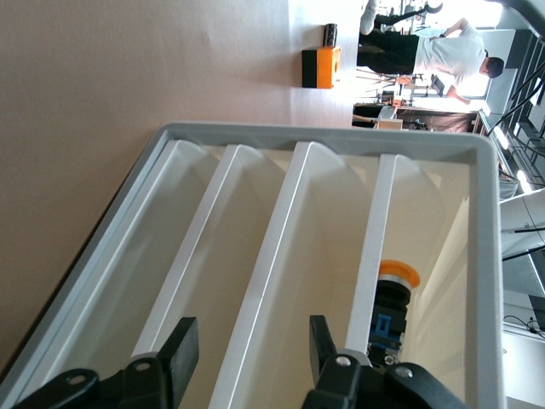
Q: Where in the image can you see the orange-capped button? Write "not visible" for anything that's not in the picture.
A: (398, 272)
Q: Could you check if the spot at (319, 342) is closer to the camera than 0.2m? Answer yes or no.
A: yes
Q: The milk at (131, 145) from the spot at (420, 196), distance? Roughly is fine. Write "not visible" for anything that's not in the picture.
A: not visible
